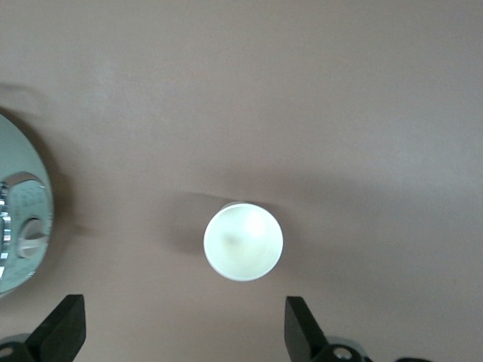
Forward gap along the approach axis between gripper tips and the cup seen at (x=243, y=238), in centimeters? 18.0 centimeters.
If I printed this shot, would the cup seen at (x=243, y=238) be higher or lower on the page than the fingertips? Higher.
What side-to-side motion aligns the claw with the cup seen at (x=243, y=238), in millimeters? Right 48 millimeters.
